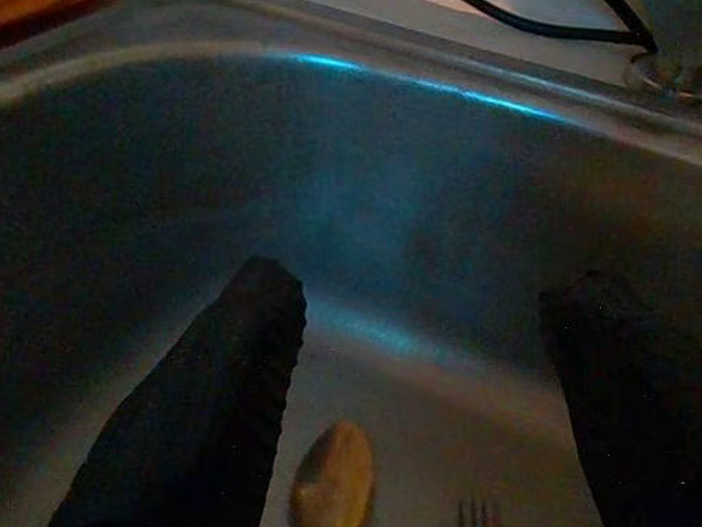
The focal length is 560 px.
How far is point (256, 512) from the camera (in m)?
0.075
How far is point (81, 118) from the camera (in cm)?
23.1
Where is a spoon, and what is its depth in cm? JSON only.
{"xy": [332, 498], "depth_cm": 27.4}
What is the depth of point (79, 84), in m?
0.228
